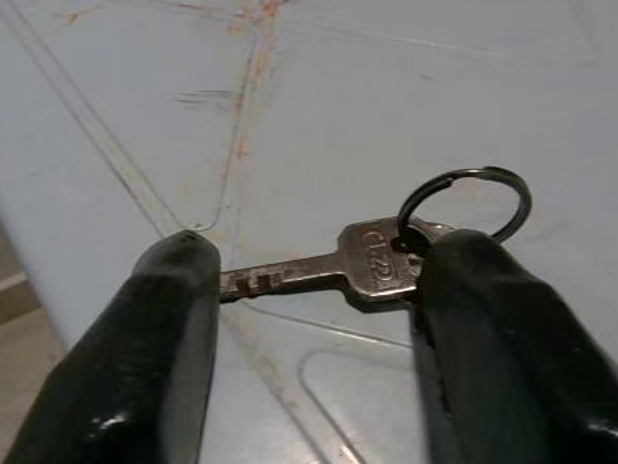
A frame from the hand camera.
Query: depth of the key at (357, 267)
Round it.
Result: ~0.11 m
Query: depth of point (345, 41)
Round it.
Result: ~0.17 m
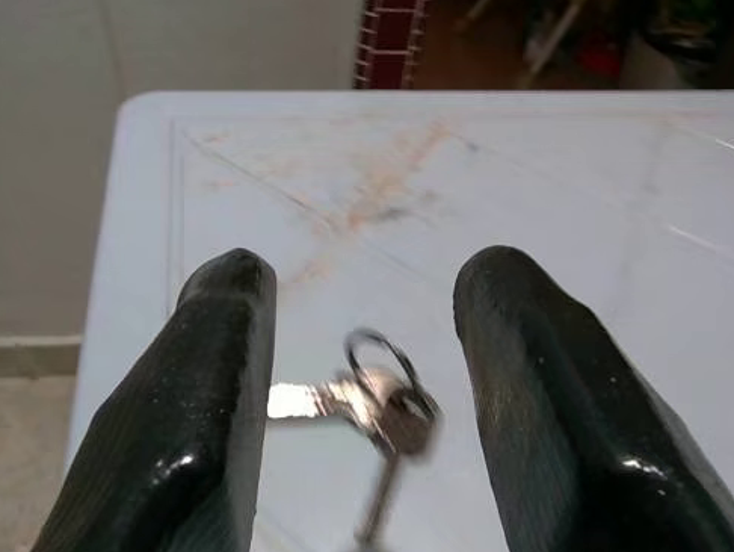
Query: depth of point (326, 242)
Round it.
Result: ~0.25 m
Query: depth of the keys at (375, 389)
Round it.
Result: ~0.20 m
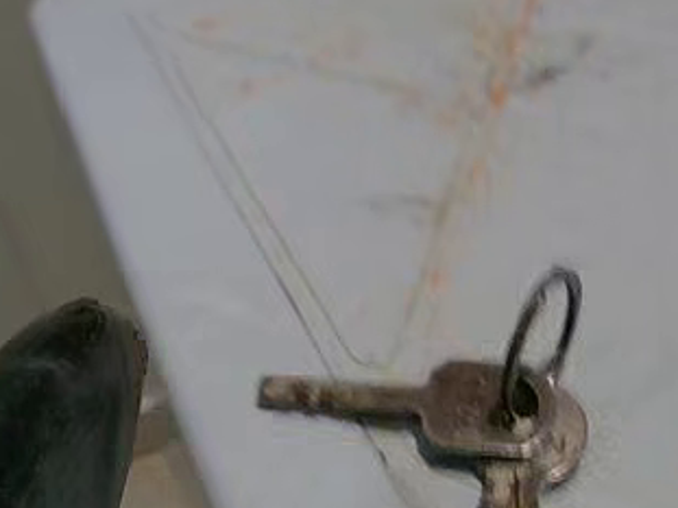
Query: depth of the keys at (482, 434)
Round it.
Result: ~0.14 m
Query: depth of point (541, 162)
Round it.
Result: ~0.21 m
